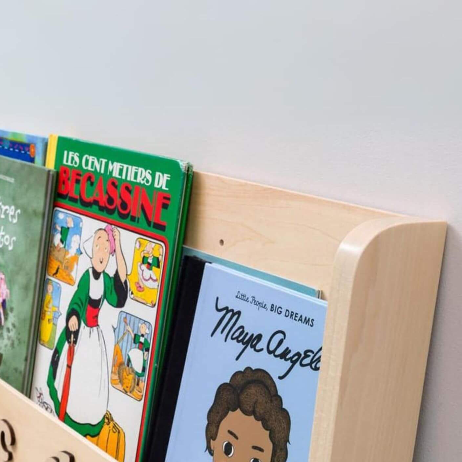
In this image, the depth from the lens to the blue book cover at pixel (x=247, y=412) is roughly eighty centimetres.
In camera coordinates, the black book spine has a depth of eighty-six centimetres.
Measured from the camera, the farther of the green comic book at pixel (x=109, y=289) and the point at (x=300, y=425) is the green comic book at pixel (x=109, y=289).
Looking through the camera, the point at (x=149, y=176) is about eighty-six centimetres away.
